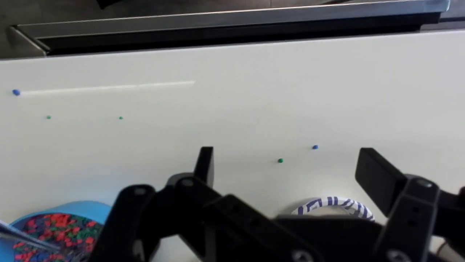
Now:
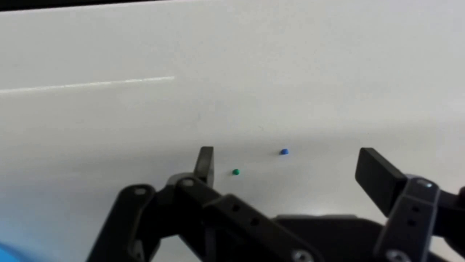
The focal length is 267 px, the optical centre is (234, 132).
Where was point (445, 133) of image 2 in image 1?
[434, 137]
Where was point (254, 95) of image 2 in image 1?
[297, 107]
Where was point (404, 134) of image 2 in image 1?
[403, 137]
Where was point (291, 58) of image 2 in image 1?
[324, 83]
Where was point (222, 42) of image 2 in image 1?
[278, 71]
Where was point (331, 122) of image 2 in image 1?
[350, 127]
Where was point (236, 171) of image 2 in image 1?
[280, 160]
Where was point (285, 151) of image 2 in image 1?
[316, 147]
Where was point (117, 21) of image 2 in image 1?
[211, 58]
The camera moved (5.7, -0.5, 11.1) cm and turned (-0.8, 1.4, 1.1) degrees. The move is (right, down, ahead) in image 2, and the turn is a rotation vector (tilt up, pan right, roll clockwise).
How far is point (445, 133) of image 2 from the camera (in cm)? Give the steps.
Same point in image 1: (434, 137)
Lens distortion: small
Corrected for the turn = (434, 137) rotated by (0.8, -1.4, -1.1) degrees = (424, 130)
Parallax in x = 424 - 445 = -21 px
Pixels from centre = 424 - 234 = 190 px
Depth = (focal length × move right - pixels from centre × move ahead) / parallax = (267 × 5.7 - 190 × 11.1) / (-21) = (1521.9 - 2109) / (-21) = -587.1 / (-21) = 28.0 cm
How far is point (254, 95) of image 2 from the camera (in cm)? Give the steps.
Same point in image 1: (297, 107)
Lens distortion: small
Corrected for the turn = (297, 107) rotated by (0.8, -1.4, -1.1) degrees = (290, 102)
Parallax in x = 290 - 254 = 36 px
Pixels from centre = 290 - 234 = 56 px
Depth = (focal length × move right - pixels from centre × move ahead) / parallax = (267 × 5.7 - 56 × 11.1) / 36 = (1521.9 - 621.6) / 36 = 900.3 / 36 = 25.0 cm
